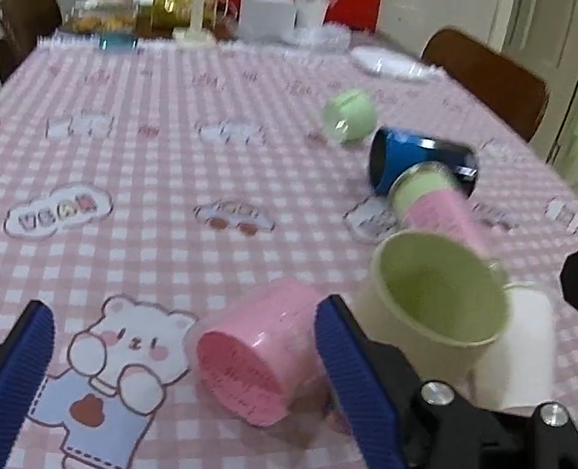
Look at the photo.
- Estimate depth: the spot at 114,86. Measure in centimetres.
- 55.0 cm
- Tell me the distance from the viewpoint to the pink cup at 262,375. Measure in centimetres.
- 22.5 cm
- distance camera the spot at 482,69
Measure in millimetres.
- 945 mm
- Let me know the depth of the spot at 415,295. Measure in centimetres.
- 26.0 cm
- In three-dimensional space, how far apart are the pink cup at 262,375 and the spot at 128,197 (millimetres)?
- 224 mm
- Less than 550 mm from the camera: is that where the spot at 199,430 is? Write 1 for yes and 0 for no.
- 1
